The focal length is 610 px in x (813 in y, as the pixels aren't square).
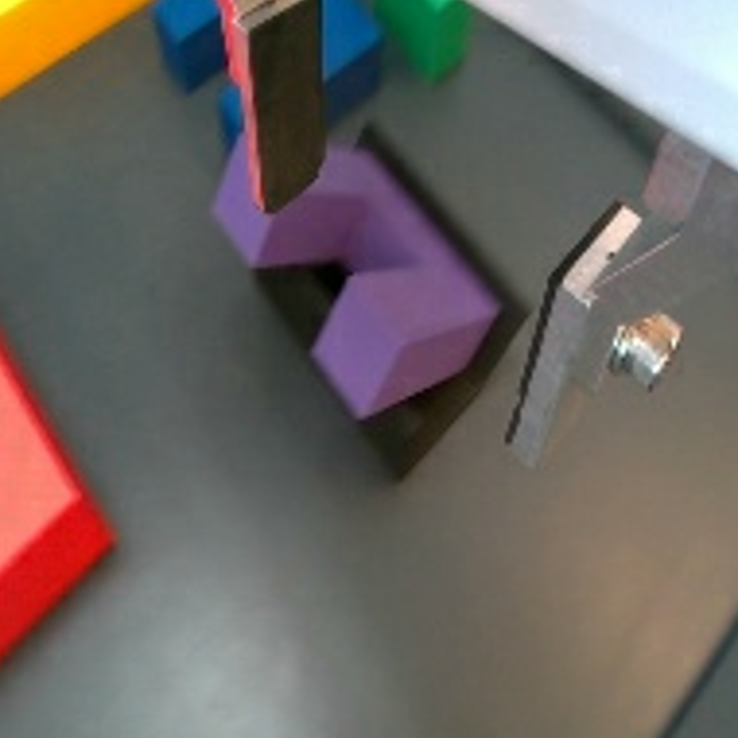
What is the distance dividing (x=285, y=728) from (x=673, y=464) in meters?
0.221

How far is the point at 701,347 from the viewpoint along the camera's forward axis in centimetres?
34.5

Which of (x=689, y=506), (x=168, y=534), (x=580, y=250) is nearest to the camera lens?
(x=580, y=250)

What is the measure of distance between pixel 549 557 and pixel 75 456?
23.9 cm

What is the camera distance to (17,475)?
240 millimetres

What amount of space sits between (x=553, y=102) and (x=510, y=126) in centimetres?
3.4

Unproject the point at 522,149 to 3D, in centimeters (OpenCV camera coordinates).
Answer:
(9.6, -10.3, 38.8)

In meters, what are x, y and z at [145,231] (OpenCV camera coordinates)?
(-0.128, -0.059, 0.349)

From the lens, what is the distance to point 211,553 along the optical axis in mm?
288

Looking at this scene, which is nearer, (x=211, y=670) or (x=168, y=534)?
(x=211, y=670)

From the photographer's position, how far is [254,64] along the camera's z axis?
148 mm

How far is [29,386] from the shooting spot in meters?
0.306

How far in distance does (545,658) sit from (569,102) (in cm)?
26.7

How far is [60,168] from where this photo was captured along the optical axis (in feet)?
1.184

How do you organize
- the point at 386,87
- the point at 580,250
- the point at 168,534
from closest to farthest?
the point at 580,250
the point at 168,534
the point at 386,87

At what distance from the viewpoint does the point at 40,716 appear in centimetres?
25.8

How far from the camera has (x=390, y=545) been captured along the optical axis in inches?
11.61

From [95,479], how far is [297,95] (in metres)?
0.203

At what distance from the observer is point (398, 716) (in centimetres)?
26.7

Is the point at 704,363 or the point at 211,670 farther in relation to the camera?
the point at 704,363

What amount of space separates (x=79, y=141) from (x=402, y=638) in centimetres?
28.8

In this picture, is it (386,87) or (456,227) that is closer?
(456,227)

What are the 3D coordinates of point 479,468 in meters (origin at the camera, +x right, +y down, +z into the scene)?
(0.057, 0.038, 0.312)
